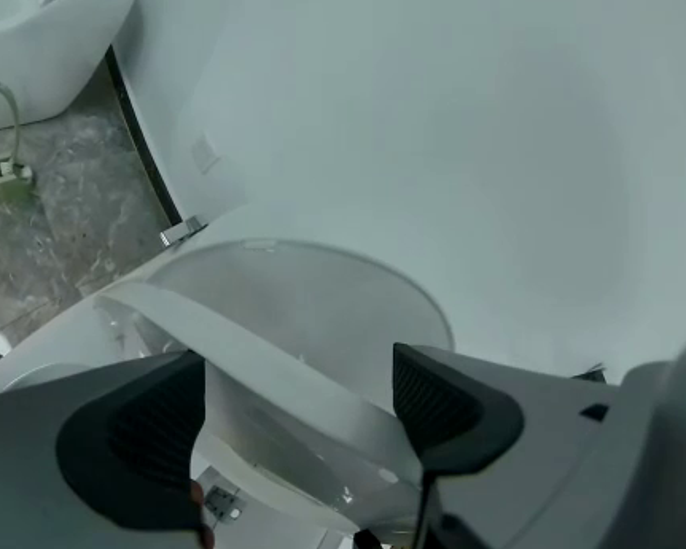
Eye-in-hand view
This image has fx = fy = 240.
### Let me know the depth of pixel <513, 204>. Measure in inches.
14.5 inches.

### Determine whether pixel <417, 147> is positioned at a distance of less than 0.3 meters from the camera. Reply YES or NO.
NO.

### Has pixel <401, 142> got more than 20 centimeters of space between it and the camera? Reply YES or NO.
YES.

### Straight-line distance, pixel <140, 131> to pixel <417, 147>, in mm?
922 millimeters.

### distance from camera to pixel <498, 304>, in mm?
462 millimeters.

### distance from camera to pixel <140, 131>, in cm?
57.4 centimeters.

